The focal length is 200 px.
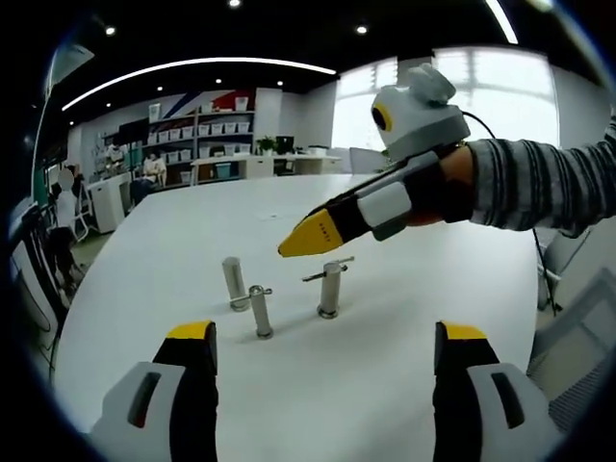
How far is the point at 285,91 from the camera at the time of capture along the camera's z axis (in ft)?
15.09

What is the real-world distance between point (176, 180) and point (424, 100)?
5.48 metres

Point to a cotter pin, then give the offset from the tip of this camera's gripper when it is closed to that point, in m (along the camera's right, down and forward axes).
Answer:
(327, 269), offset (0.003, -0.025, 0.086)

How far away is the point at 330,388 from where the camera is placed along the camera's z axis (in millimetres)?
143

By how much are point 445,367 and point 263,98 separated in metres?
5.92

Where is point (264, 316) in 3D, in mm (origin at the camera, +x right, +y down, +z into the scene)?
(-54, 76, 179)

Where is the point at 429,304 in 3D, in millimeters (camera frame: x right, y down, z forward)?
(152, 96, 246)

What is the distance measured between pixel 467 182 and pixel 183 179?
5445 millimetres

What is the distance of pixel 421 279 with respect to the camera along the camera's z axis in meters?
0.30

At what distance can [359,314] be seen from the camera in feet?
0.76

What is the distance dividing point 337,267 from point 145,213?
26.84 inches

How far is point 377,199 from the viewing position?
13.2 centimetres

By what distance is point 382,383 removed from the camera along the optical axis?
0.15 m

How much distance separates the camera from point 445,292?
0.27m

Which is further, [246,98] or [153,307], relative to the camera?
[246,98]

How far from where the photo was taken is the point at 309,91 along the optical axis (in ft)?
15.31

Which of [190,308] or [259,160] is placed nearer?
[190,308]
